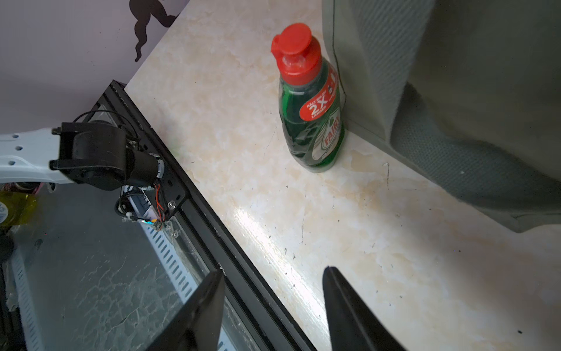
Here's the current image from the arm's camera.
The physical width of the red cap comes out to 1.2 inches.
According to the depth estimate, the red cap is 4.8 inches from the camera.
